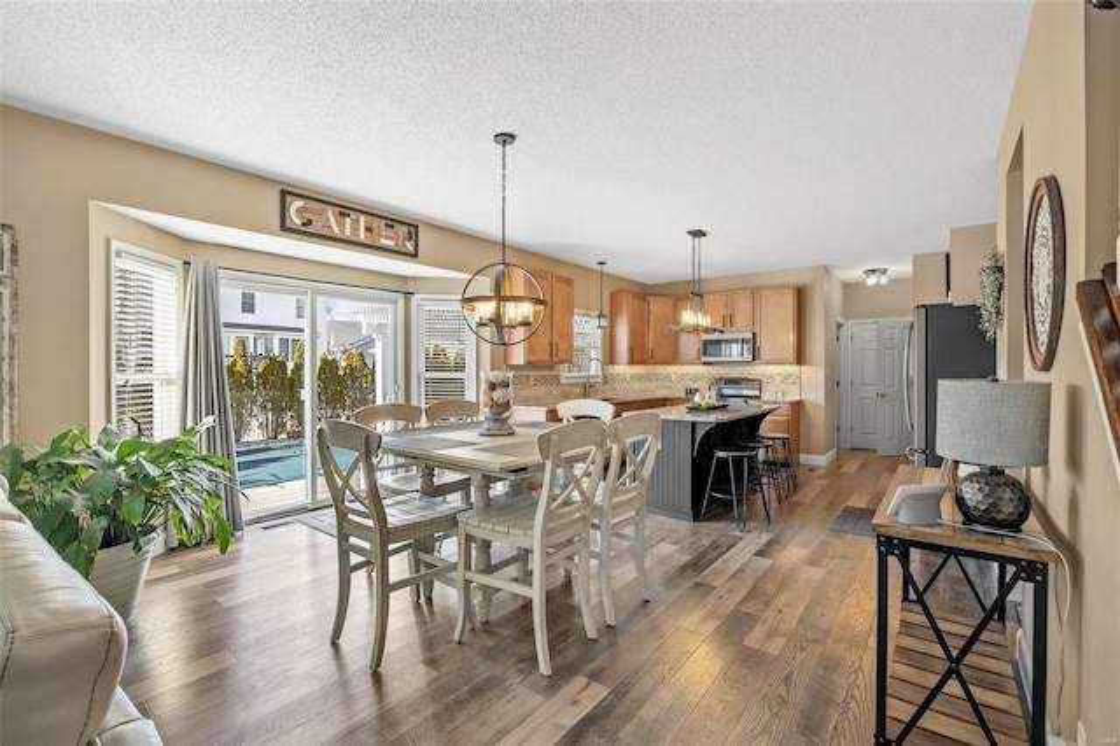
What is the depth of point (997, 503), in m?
1.587
